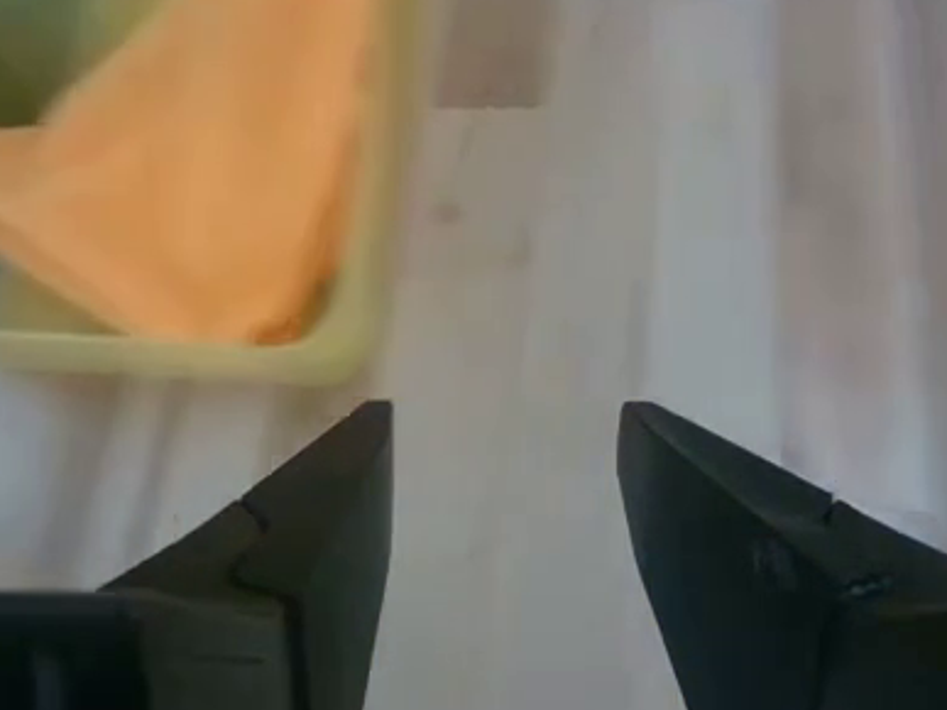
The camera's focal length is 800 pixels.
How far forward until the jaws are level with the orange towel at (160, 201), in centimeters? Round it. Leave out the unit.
19

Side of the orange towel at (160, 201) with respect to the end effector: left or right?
left

